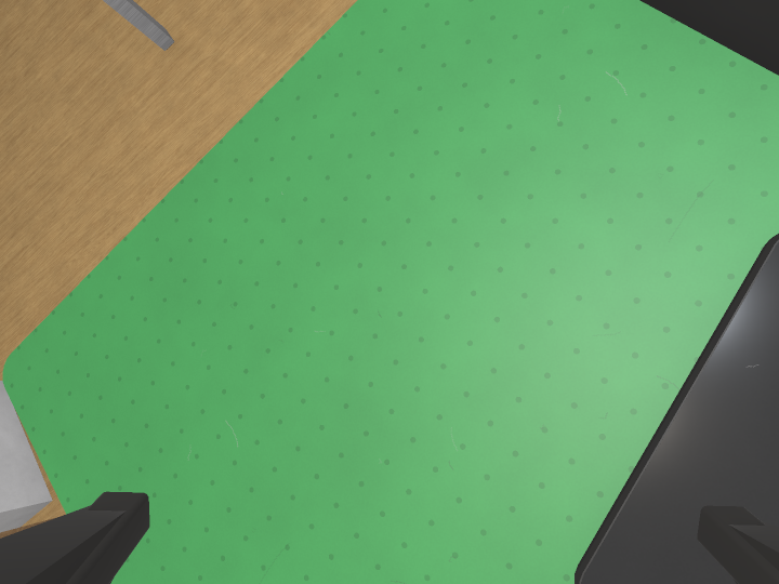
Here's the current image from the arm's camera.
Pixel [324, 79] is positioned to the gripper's left.
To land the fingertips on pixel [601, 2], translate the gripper 8.1 centimeters to the right, 13.7 centimeters up and 14.5 centimeters forward.
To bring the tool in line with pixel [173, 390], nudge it left.
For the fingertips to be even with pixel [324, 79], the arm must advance 17.9 centimeters.
